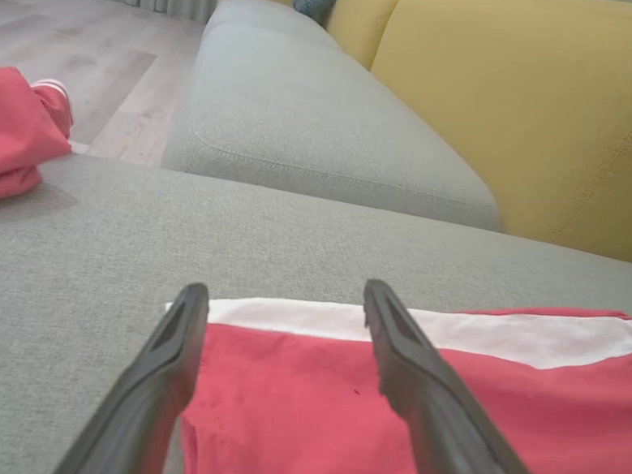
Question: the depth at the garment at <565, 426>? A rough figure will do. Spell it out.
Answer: twenty-one centimetres

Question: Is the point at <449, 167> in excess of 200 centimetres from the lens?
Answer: no

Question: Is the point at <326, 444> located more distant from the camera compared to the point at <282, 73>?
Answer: no

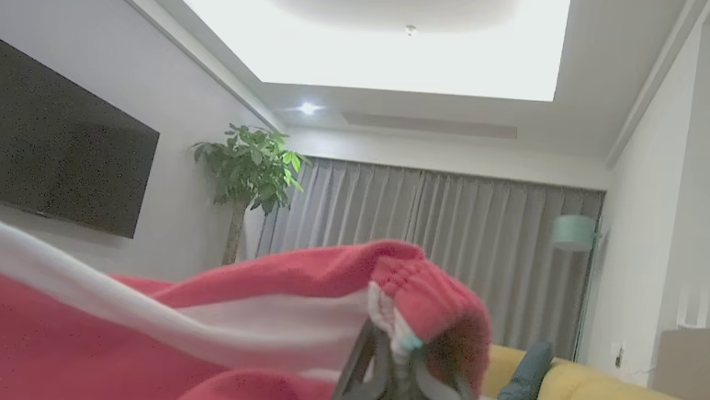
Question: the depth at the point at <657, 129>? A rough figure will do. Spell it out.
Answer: two hundred thirty-three centimetres

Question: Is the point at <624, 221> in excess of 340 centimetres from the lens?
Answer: no

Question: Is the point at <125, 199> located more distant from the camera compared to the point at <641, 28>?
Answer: yes

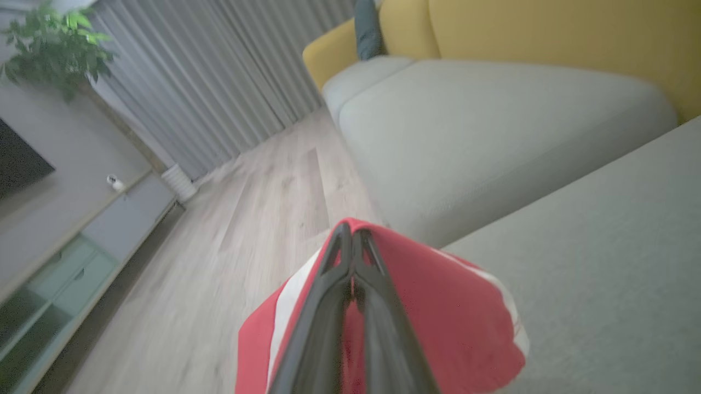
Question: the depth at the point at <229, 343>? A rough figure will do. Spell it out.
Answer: ninety-seven centimetres

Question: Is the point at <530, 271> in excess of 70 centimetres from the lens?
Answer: no

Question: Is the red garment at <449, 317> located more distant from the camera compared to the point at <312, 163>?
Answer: no

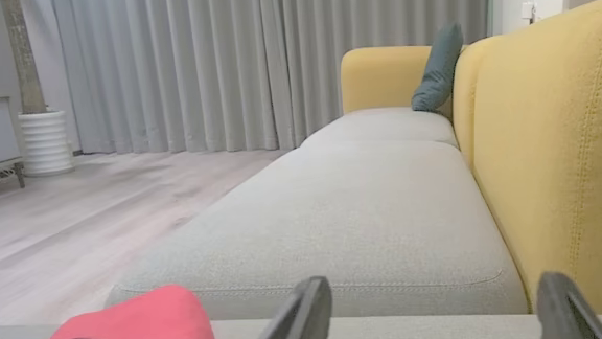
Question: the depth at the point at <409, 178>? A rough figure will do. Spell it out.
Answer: one hundred five centimetres

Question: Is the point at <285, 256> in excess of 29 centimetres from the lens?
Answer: yes

